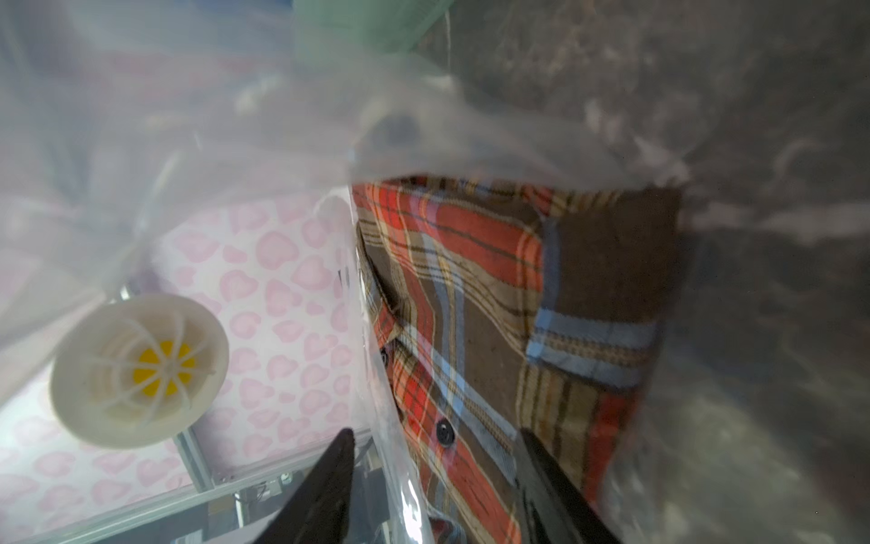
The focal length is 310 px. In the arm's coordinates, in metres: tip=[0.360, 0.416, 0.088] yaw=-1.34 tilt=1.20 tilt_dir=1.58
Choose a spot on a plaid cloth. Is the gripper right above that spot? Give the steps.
Plaid cloth: at (485, 310)
Where the gripper would land: (525, 417)
Offset right in the picture ~ -0.036 m
Offset up in the picture ~ 0.024 m
Picture right, in the arm's axes = (cos(yaw), sin(yaw)) = (cos(-1.34), sin(-1.34)) = (0.229, -0.973)
Picture up, in the arm's axes = (-sin(yaw), cos(yaw)) = (0.973, 0.229)
Move = offset right * picture right + offset up * picture up = -0.036 * (0.229, -0.973) + 0.024 * (0.973, 0.229) = (0.015, 0.041) m
New position = tip + move = (0.360, 0.416) + (0.015, 0.041) = (0.375, 0.457) m
Length of the move = sqrt(0.015**2 + 0.041**2) = 0.044 m
Lined up (within 0.02 m)? 0.044 >= 0.02, so no
